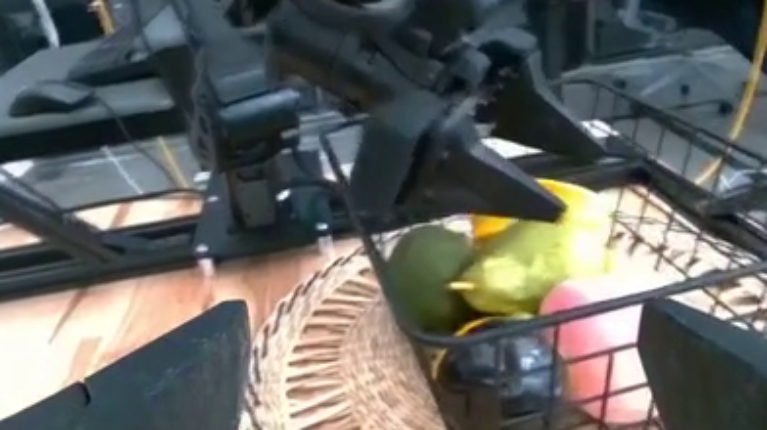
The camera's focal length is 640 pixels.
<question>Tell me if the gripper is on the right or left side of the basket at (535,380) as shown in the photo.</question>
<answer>Left</answer>
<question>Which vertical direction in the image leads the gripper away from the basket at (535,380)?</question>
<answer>Up</answer>
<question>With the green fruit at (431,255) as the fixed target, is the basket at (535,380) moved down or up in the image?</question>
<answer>Up</answer>
